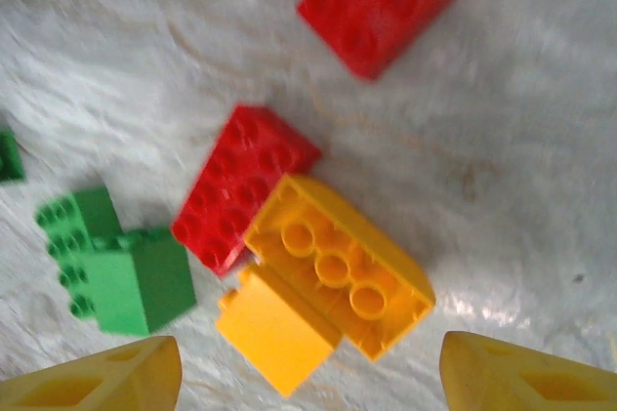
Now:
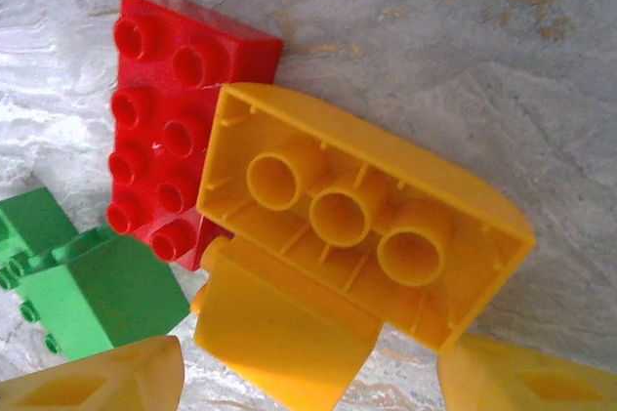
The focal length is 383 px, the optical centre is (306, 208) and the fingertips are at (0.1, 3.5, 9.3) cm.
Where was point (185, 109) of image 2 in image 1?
[255, 179]
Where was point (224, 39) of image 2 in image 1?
[291, 149]
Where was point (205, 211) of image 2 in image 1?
[250, 244]
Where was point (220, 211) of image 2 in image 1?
[259, 247]
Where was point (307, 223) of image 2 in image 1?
[311, 265]
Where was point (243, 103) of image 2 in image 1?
[295, 192]
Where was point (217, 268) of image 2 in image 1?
[250, 281]
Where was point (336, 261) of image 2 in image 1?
[323, 293]
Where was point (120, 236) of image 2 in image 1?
[175, 242]
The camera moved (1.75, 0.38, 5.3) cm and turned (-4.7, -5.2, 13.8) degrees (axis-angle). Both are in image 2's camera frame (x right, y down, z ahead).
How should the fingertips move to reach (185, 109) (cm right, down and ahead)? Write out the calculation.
In image 1: (255, 179)
Lens distortion: small
With the camera's turn undone = (255, 179) rotated by (4.7, 5.2, -13.8) degrees = (280, 157)
Shift in x = 280 - 185 = 95 px
Pixels from centre = 280 - 306 = -26 px
Depth = (focal length * move right - pixels from centre * move ahead) / shift = (383 * 1.75 - (-26) * 5.3) / 95 = (670.25 - (-137.8)) / 95 = 808.05 / 95 = 8.5 cm
Right of the camera = (x - centre x) * depth / focal length = (185 - 306) * 8.5 / 383 = -2.7 cm
Down from the camera = (y - centre y) * depth / focal length = (109 - 208) * 8.5 / 383 = -2.2 cm
From the fingertips = (right, down, depth) - fingertips = (-2.7, -2.2, 8.5) - (0.1, 3.5, 9.3) = (-2.8, -5.7, -0.8) cm
Between the fingers? no
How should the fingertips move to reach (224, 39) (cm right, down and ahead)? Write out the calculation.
In image 1: (291, 149)
Lens distortion: small
With the camera's turn undone = (291, 149) rotated by (4.7, 5.2, -13.8) degrees = (308, 118)
Shift in x = 308 - 224 = 84 px
Pixels from centre = 308 - 306 = 2 px
Depth = (focal length * move right - pixels from centre * move ahead) / shift = (383 * 1.75 - 2 * 5.3) / 84 = (670.25 - 10.6) / 84 = 659.65 / 84 = 7.9 cm
Right of the camera = (x - centre x) * depth / focal length = (224 - 306) * 7.9 / 383 = -1.7 cm
Down from the camera = (y - centre y) * depth / focal length = (39 - 208) * 7.9 / 383 = -3.5 cm
From the fingertips = (right, down, depth) - fingertips = (-1.7, -3.5, 7.9) - (0.1, 3.5, 9.3) = (-1.8, -7.0, -1.4) cm
Between the fingers? no
